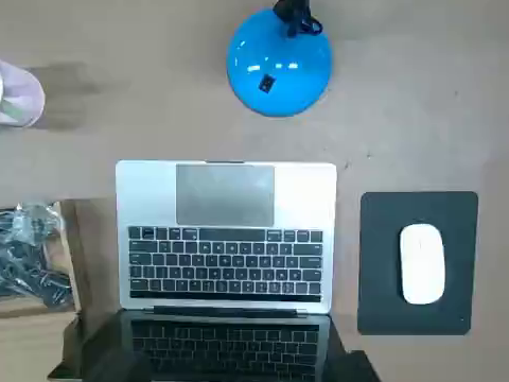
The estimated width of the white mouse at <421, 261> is 6 cm.
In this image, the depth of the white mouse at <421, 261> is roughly 56 cm.
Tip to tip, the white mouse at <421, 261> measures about 11 cm.
